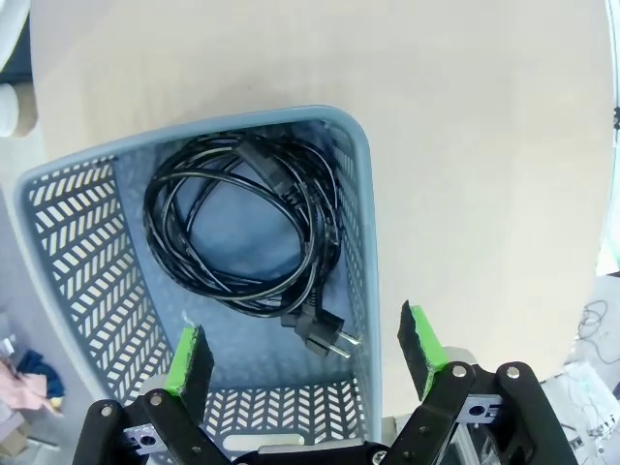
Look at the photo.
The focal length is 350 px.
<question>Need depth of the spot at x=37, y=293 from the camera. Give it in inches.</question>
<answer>56.6 inches.</answer>
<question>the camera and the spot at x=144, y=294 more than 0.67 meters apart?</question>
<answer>No.</answer>
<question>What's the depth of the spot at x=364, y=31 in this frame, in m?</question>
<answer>0.244 meters.</answer>
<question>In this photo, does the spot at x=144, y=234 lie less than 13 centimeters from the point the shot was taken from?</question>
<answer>No.</answer>
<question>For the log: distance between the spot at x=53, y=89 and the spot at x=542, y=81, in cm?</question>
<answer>46.4 centimeters.</answer>
